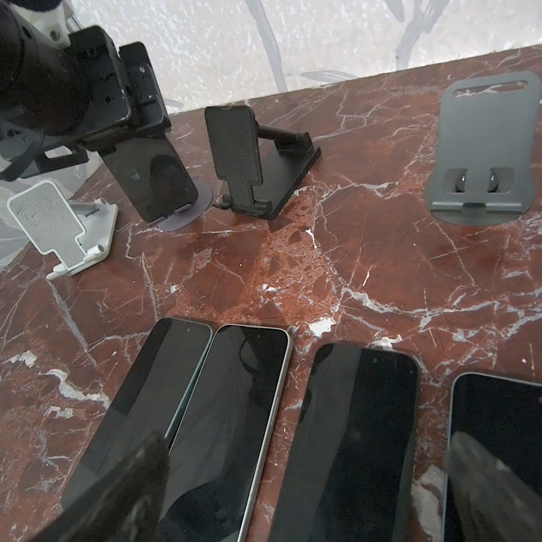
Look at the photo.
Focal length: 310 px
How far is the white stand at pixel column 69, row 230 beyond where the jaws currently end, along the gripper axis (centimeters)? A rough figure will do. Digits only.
30
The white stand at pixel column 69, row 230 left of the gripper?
yes
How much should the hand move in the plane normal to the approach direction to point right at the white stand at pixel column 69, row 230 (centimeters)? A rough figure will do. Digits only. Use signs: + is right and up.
[-28, -4]
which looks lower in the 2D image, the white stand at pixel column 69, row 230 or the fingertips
the fingertips
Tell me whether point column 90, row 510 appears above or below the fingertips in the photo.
below
